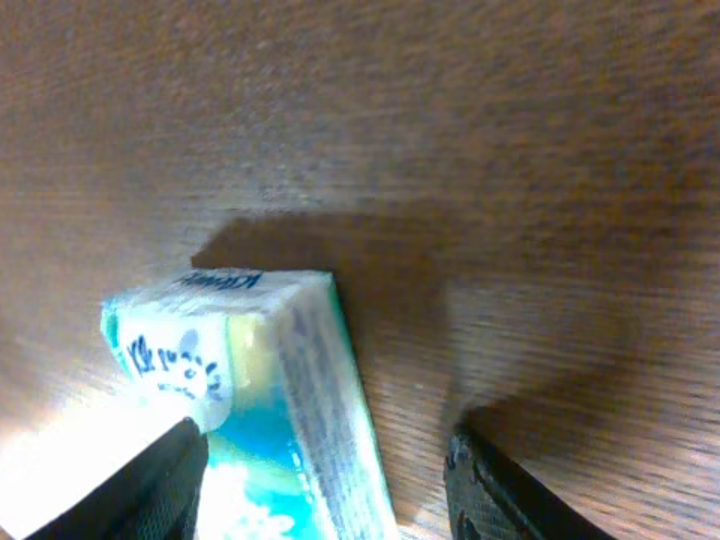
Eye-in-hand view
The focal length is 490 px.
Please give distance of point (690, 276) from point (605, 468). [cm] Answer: I get 3.7 cm.
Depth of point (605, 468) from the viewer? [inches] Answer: Somewhere near 3.2 in.
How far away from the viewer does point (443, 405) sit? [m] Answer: Somewhere near 0.095 m.
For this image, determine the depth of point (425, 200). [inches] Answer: Estimated at 3.1 in.
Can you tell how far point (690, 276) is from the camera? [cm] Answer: That's 6.4 cm.
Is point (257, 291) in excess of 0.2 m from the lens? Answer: No
